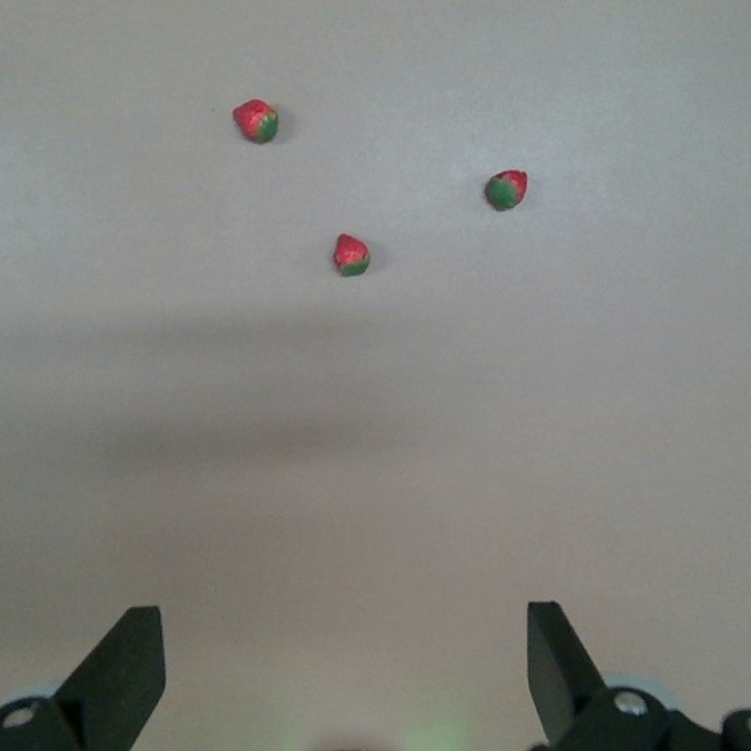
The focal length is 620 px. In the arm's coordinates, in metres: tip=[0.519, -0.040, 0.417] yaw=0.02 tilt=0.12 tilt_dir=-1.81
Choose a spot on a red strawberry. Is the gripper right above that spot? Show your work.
Red strawberry: pixel (353, 252)
Going straight down, the gripper lands at: (383, 346)
Offset right in the image ≈ -0.024 m
Offset up in the image ≈ 0.088 m
Image right, in the arm's axes = (cos(yaw), sin(yaw)) = (cos(0.02), sin(0.02)) = (1.000, 0.020)
Image up, in the arm's axes = (-sin(yaw), cos(yaw)) = (-0.020, 1.000)
Move = offset right × image right + offset up × image up = -0.024 × (1.000, 0.020) + 0.088 × (-0.020, 1.000) = (-0.026, 0.088) m
New position = tip + move = (0.519, -0.040) + (-0.026, 0.088) = (0.493, 0.048) m
Length of the move = √((-0.026)² + 0.088²) = 0.092 m
Lined up (within 0.02 m)? 0.092 ≥ 0.02, so no
